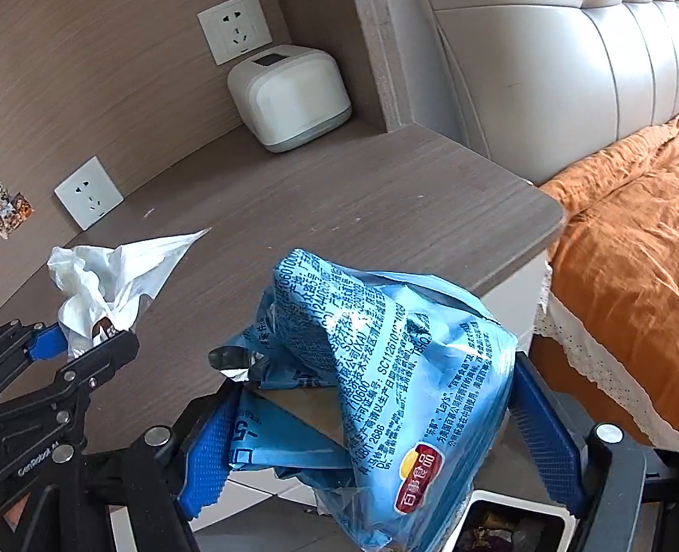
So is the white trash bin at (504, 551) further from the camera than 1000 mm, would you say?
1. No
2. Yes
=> 1
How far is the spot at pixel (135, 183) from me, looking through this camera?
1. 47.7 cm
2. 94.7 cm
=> 1
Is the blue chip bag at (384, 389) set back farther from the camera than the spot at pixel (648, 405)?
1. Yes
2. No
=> 2
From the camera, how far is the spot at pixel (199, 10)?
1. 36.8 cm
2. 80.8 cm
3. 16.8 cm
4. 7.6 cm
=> 1
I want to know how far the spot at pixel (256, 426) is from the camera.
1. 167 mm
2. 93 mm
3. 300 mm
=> 2
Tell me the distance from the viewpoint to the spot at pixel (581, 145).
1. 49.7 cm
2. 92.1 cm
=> 1
